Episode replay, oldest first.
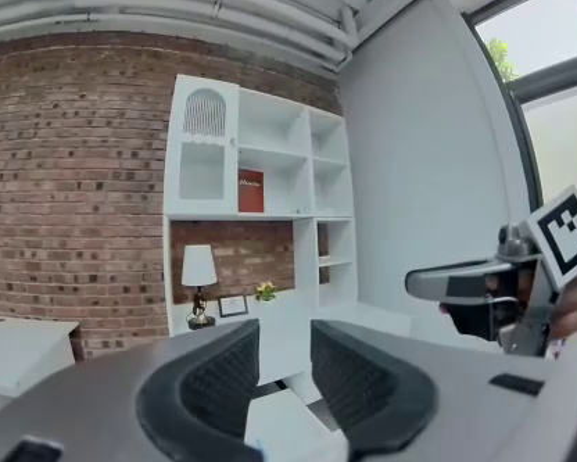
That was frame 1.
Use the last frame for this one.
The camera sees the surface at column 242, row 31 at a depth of 112.4cm.
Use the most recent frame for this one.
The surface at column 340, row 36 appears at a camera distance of 114.6cm.
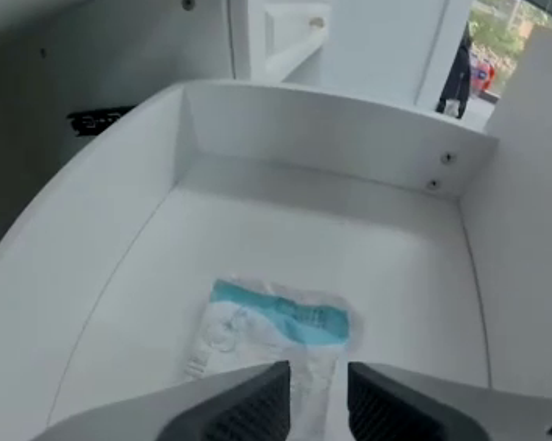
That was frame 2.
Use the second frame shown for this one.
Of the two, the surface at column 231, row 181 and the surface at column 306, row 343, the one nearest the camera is the surface at column 306, row 343.
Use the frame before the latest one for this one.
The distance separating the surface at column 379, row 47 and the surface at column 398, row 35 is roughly 19.9cm.
